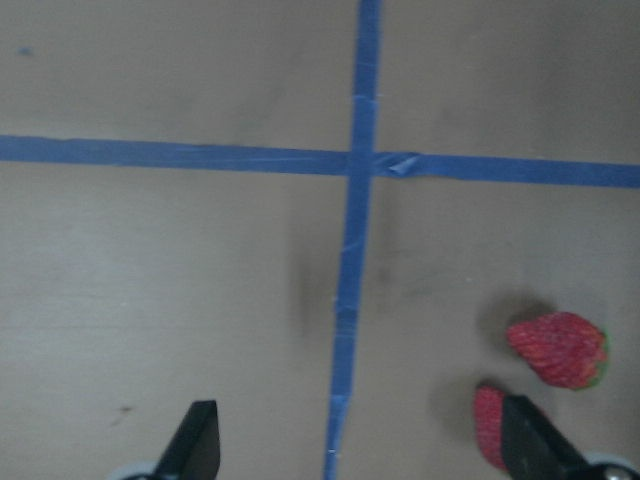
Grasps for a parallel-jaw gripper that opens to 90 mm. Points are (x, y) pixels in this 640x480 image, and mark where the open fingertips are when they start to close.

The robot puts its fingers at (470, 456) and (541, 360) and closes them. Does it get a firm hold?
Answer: No

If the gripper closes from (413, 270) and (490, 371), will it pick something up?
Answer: No

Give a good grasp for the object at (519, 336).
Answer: [[514, 390], [588, 291]]

